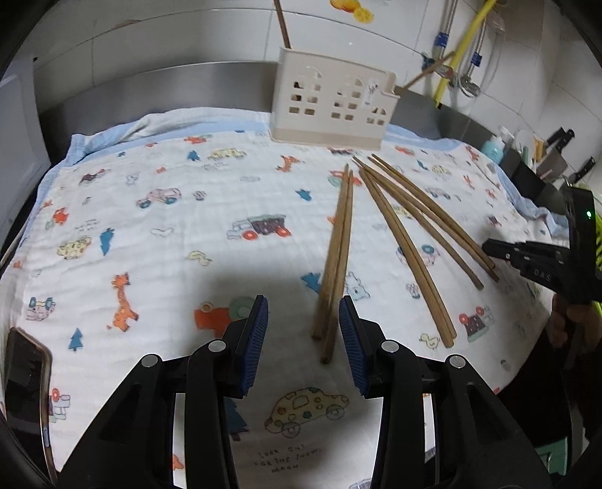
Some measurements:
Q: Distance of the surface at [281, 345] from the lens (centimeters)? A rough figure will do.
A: Roughly 14 cm.
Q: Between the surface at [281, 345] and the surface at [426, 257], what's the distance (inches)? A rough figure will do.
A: Roughly 7 in.
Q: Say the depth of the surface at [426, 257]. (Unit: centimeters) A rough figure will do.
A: Roughly 21 cm.
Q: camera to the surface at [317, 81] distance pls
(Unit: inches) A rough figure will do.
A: Roughly 10 in.
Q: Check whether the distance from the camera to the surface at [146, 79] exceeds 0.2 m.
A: Yep.
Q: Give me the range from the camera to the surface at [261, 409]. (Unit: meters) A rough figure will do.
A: Roughly 0.11 m.
